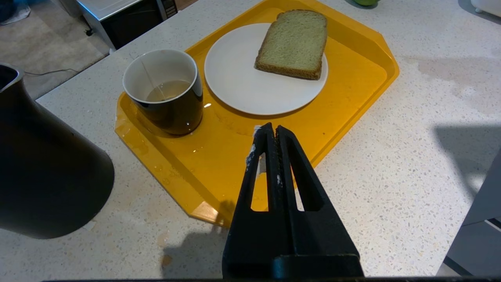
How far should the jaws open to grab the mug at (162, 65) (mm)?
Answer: About 114 millimetres across.
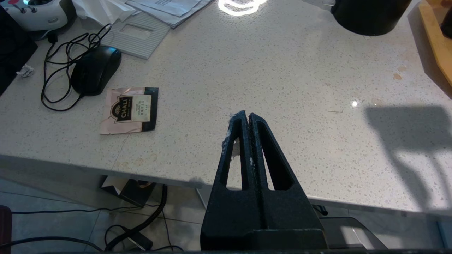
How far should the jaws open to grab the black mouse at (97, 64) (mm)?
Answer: About 64 millimetres across.
